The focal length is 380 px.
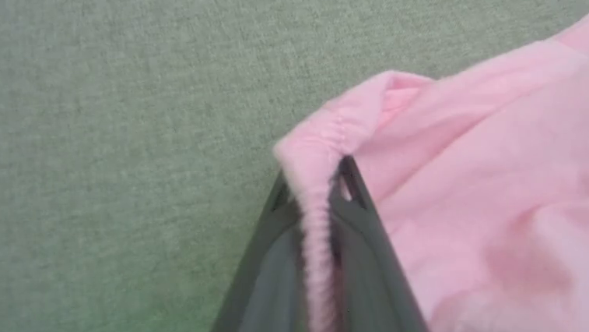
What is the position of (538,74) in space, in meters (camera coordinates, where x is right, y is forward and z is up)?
(0.087, 0.129, 0.033)

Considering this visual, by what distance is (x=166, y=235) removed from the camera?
0.358ft

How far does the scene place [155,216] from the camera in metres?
0.110

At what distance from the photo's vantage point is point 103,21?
0.421 feet

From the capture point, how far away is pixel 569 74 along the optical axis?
0.442ft

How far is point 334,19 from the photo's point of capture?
0.442 feet

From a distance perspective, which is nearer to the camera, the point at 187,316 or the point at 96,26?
the point at 187,316

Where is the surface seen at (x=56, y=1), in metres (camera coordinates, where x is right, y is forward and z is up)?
(-0.085, 0.130, 0.059)

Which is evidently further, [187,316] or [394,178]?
[394,178]

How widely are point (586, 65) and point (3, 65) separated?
0.691 feet

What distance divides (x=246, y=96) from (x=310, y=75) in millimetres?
23

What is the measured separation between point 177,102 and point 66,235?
4.9 centimetres

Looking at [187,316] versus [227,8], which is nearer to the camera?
[187,316]

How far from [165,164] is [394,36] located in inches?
3.56

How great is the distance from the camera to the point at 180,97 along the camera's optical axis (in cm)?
12.1

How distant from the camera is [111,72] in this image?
0.122 metres

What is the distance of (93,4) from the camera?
0.130m

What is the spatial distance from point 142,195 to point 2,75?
6.3 centimetres

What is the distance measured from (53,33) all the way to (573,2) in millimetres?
202

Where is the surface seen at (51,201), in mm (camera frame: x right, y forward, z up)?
(-69, 110, -10)

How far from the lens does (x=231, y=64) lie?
12.6cm
